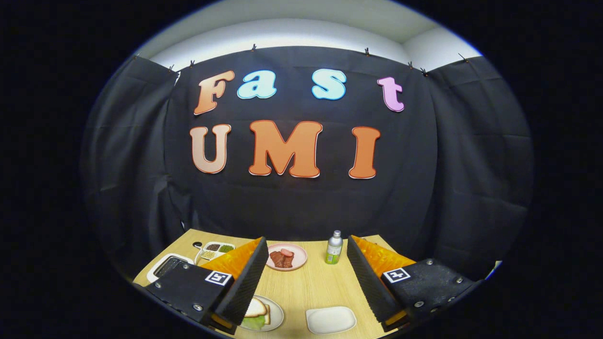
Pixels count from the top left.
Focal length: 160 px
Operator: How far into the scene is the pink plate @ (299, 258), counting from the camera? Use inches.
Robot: Looks like 22.9 in.
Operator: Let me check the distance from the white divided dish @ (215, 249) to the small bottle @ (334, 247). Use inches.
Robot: Looks like 20.7 in.
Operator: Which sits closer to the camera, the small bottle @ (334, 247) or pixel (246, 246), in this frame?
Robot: Should be pixel (246, 246).
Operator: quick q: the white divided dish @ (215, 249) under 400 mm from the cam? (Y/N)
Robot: N
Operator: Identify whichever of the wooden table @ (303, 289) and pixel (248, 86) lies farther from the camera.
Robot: Pixel (248, 86), by depth.
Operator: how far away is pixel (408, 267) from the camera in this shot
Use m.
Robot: Roughly 0.059 m.
